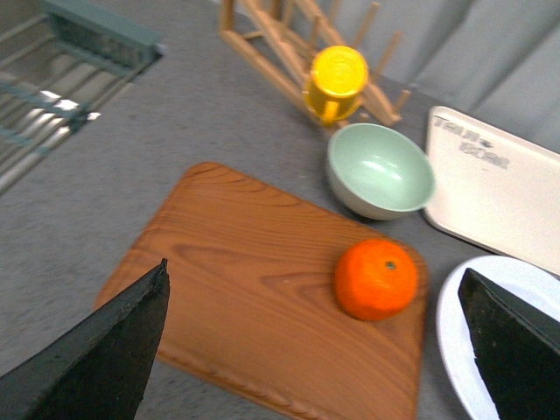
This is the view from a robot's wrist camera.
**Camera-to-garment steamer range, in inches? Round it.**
I can't find the garment steamer in this picture.

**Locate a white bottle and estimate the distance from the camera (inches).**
This image doesn't seem to have a white bottle in it.

